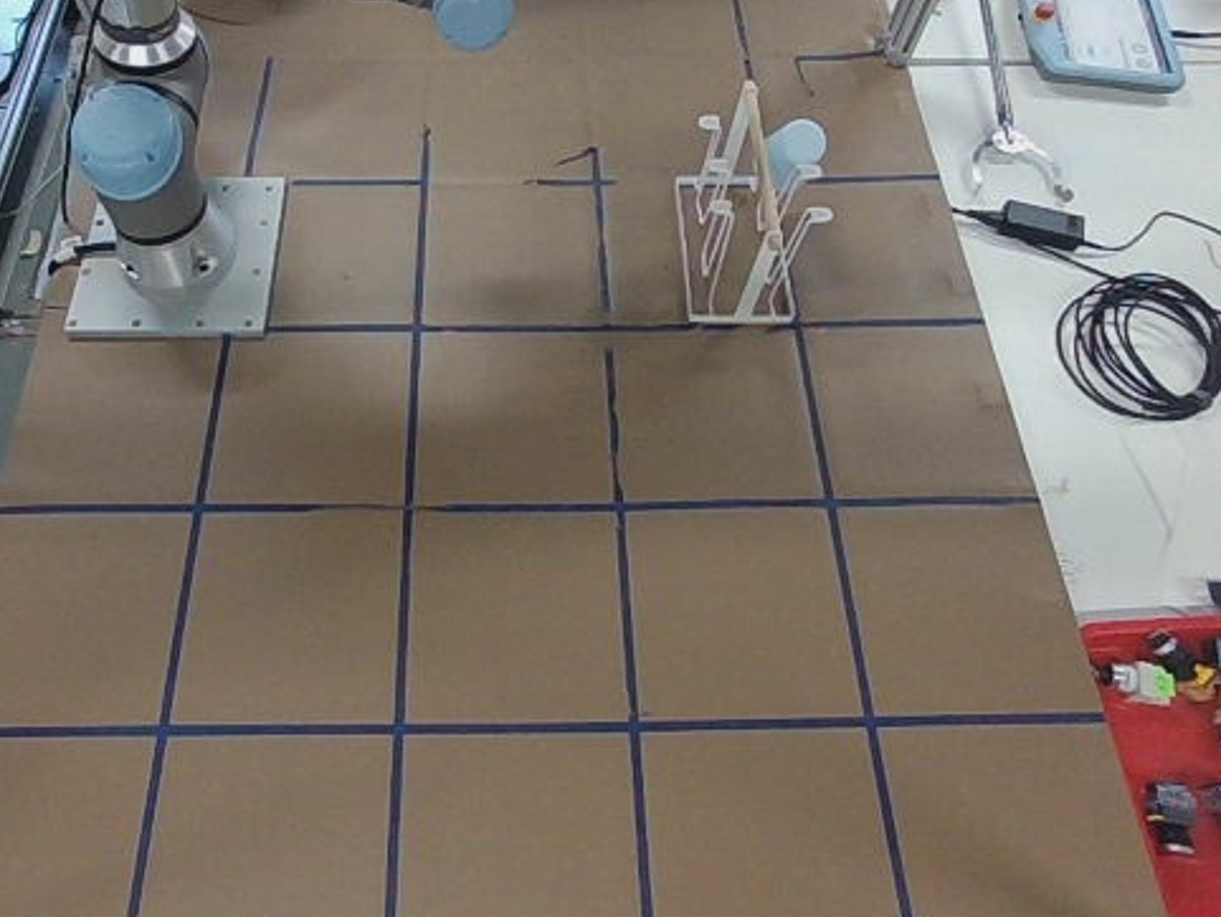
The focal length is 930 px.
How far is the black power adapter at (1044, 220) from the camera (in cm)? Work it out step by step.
Edge pixels: (1003, 210), (1084, 231)
Physical size ≈ 11.4 cm
Apparent size = sqrt((1084 - 1003)^2 + (231 - 210)^2) = 84 px
Depth = focal length * physical size / apparent size = 930 * 11.4 / 84 = 126.2 cm
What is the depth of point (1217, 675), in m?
1.002
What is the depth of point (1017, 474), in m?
1.076
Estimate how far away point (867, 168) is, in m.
1.303
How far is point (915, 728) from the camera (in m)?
0.939
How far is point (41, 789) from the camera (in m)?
0.921
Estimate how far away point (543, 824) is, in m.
0.899
